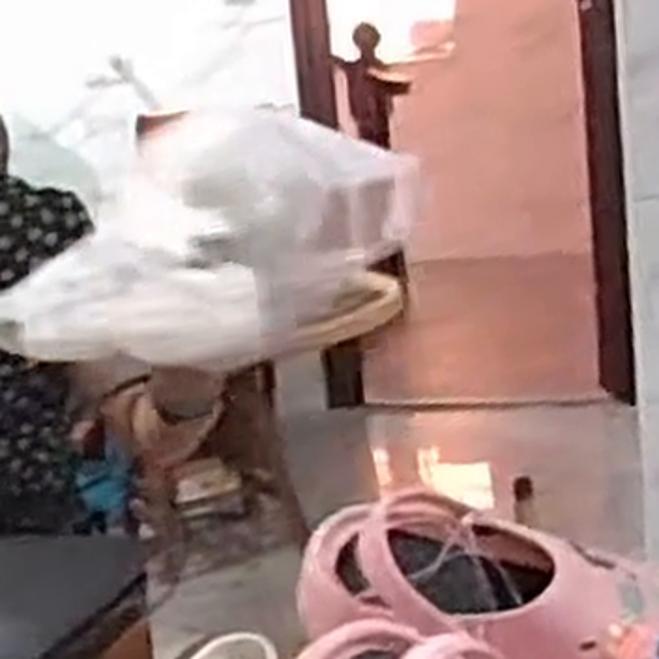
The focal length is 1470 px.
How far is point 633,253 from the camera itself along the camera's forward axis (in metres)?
2.840

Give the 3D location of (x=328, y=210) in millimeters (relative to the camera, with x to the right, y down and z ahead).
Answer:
(-2, -92, 1151)

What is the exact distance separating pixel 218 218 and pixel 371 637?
0.447 meters

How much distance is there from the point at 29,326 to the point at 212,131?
247mm

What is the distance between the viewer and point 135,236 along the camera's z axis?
3.697ft

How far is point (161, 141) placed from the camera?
109.0 centimetres

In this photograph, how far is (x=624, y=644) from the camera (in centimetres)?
78.9

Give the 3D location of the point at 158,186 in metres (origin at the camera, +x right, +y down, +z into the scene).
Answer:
(-0.130, -0.109, 1.106)

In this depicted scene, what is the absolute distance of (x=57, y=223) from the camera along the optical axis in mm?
1536

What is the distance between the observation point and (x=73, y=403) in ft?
5.272

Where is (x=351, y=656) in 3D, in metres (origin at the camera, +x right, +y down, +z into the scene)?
(0.010, 0.165, 0.746)

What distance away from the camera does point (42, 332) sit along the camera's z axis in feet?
3.928

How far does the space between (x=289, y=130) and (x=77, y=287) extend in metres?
0.212

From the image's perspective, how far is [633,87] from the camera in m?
2.741

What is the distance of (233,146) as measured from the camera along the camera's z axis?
1.083 meters
